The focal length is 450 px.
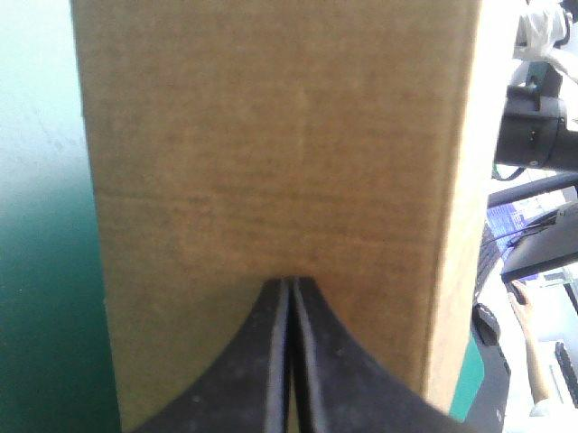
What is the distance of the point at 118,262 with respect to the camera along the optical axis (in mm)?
140

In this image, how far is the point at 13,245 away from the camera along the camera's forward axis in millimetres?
276

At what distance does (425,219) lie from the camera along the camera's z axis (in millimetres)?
105

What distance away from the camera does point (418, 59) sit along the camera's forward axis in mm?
96

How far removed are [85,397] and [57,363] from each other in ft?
0.092

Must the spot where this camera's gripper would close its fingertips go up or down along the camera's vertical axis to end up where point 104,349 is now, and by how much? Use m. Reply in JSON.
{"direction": "down", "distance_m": 0.071}

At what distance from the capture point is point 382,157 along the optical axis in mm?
104

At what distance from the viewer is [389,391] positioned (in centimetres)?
6.8

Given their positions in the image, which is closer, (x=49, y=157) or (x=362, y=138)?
(x=362, y=138)

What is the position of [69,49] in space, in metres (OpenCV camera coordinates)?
(-0.168, -0.113, 0.351)

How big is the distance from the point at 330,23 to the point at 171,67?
43 mm

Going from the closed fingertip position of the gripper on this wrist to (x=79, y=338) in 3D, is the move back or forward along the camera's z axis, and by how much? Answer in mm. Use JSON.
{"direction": "forward", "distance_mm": 168}

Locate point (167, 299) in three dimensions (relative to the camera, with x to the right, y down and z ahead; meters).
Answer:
(-0.036, 0.033, 0.137)

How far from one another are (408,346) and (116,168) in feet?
0.309

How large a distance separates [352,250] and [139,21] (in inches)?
3.14

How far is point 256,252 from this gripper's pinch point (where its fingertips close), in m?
0.018

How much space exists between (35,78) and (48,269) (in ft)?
0.449

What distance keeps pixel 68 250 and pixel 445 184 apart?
0.891 feet

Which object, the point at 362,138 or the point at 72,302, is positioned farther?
the point at 72,302

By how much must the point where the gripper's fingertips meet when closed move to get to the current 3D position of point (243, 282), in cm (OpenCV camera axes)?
(-1.3, -0.6, 0.6)

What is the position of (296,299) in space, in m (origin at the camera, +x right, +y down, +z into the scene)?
(0.003, 0.024, 0.103)

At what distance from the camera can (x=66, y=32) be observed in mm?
354

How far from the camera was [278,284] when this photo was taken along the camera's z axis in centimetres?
11.2

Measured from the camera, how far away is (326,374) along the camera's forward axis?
7.3 centimetres
